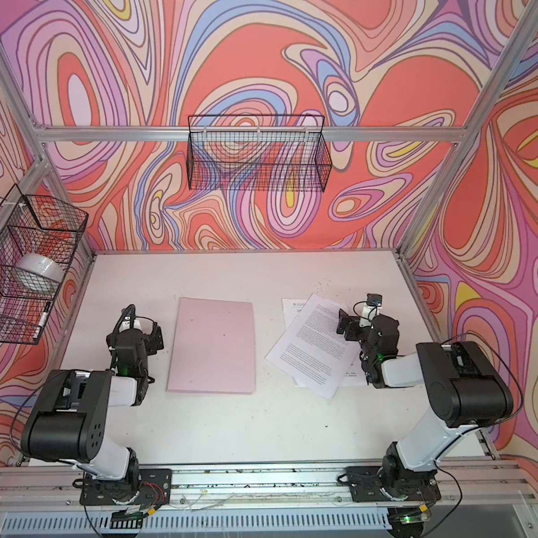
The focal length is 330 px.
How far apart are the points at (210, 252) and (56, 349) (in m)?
0.623
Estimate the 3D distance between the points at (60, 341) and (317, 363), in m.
0.797
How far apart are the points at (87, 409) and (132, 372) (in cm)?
27.4
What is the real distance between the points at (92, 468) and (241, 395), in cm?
43.4
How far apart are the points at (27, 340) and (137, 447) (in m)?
0.379
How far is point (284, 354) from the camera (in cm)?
96.1
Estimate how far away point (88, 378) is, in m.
0.501
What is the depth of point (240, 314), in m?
1.049
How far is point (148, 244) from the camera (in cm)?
125.4
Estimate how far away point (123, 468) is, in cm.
62.9
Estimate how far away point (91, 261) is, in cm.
124.3
